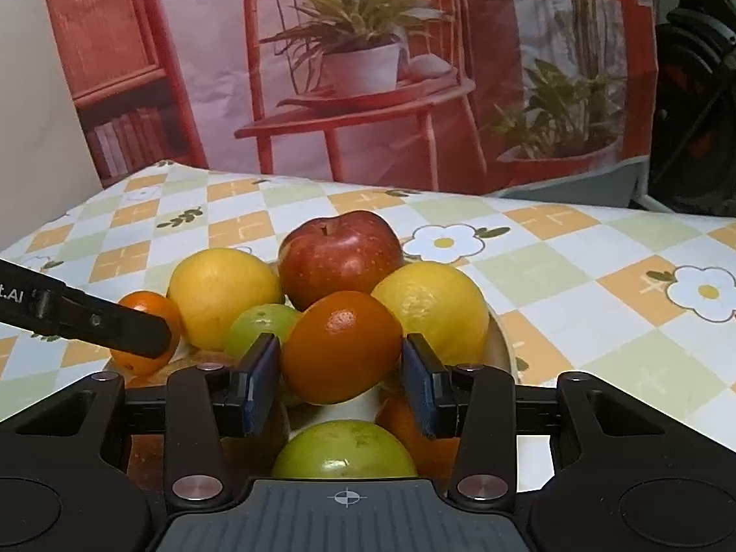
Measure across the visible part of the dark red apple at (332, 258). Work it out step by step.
Actual size ≈ 6.1 cm
Endpoints: (278, 272), (398, 241)
Size in the image = √((398 − 278)² + (272 − 241)²) = 124 px
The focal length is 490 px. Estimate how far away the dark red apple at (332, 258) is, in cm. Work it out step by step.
Distance from the camera = focal length × actual size ÷ size in the image = 490 × 6.1 ÷ 124 = 24.1 cm
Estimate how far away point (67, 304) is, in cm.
14.5
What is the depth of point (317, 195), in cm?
44.2
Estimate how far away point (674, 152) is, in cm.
101.0
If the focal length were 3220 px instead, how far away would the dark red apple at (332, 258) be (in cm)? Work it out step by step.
Distance from the camera = focal length × actual size ÷ size in the image = 3220 × 6.1 ÷ 124 = 158.4 cm
